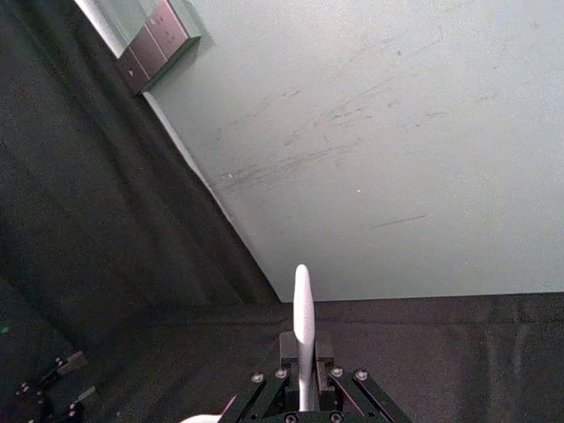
- So how far is point (476, 196) from point (496, 371)? Use m.
= 0.411
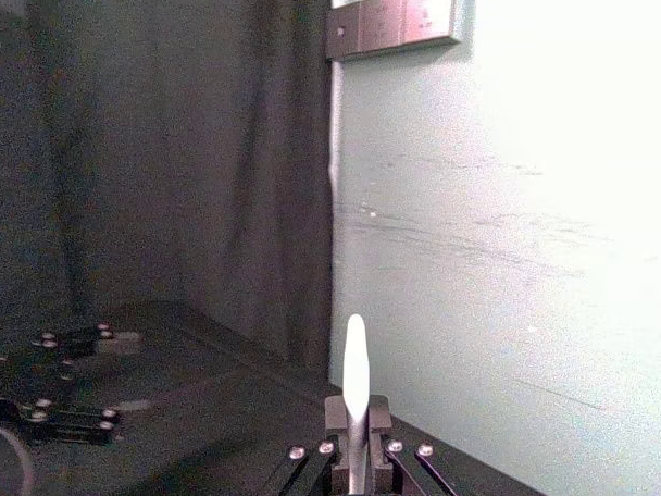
- So how far is point (148, 67) from point (181, 239)? Use m.
= 0.311
